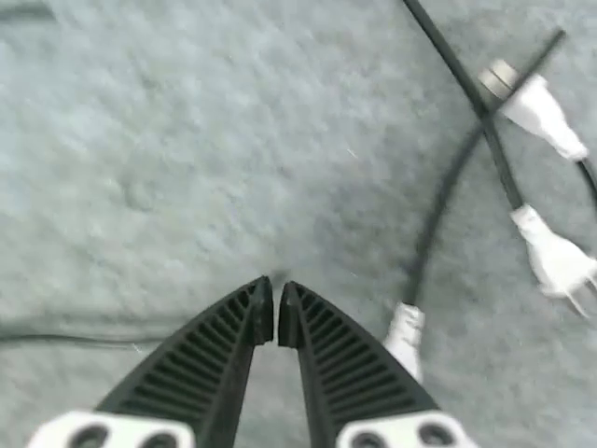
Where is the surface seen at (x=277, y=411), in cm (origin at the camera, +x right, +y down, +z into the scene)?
(-1.3, 8.0, 18.1)

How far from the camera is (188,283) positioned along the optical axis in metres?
0.180

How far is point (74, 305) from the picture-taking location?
176mm

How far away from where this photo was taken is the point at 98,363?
0.578ft

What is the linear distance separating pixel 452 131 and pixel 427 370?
4.25 inches

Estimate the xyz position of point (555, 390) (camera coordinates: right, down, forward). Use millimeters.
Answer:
(113, 75, 191)

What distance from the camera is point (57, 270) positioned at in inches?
6.95

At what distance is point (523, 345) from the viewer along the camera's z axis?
0.191m

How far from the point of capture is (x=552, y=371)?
19.2 cm

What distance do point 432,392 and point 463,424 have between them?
20mm

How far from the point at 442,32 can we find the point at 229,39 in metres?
0.098

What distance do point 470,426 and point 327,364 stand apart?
0.128 m

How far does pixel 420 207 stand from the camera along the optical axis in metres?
0.190

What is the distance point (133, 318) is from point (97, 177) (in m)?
0.062

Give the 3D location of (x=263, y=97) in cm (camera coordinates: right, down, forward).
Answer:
(-1.9, -5.7, 18.7)

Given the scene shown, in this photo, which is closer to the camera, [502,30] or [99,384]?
[99,384]

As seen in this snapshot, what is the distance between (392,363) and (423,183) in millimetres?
113

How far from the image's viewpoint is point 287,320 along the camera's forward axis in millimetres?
121

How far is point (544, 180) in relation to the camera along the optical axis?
0.640ft

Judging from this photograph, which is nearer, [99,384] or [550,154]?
[99,384]
